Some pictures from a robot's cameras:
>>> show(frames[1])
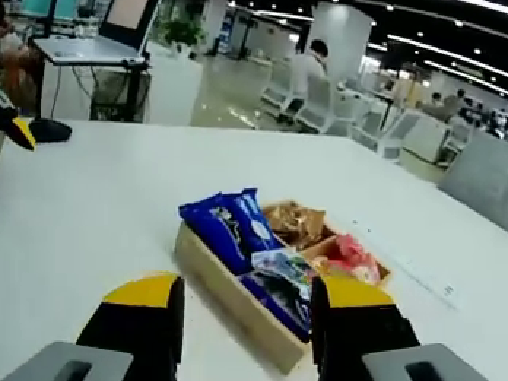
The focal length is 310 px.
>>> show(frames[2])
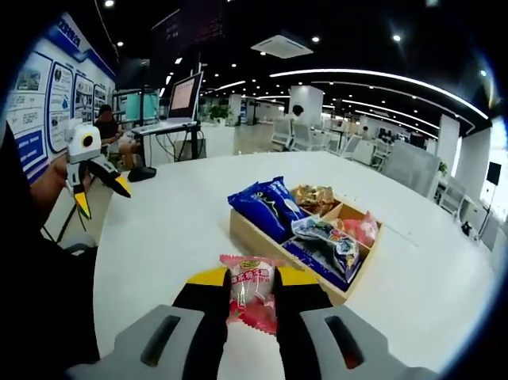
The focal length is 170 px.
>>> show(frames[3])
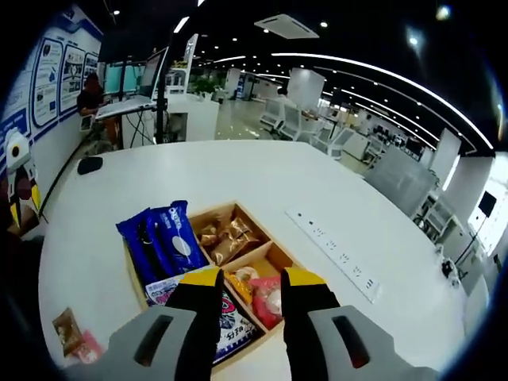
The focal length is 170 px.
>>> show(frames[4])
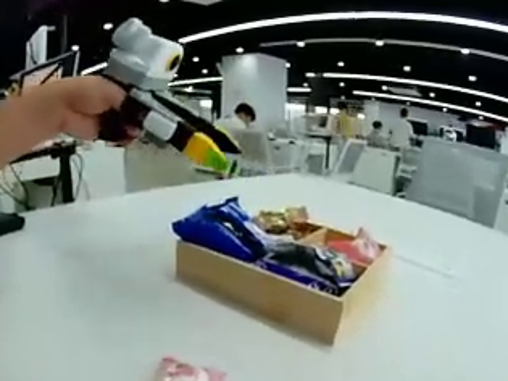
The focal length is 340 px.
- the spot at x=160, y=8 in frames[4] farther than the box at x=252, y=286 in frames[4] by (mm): 4065
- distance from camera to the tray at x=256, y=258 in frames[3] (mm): 233
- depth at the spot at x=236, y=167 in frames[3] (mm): 505
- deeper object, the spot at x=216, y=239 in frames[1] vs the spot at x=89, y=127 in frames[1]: spot at x=89, y=127 in frames[1]
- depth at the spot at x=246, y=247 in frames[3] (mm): 241
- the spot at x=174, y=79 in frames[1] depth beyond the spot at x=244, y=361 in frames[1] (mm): 1713
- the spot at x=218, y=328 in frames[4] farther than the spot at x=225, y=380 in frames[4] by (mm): 67
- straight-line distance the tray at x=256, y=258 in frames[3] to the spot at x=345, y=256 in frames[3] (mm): 204
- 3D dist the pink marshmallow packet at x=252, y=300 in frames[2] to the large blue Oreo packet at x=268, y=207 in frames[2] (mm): 156
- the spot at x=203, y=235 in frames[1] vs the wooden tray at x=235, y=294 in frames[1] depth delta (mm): 44
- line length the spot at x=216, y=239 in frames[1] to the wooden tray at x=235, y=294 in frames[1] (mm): 66
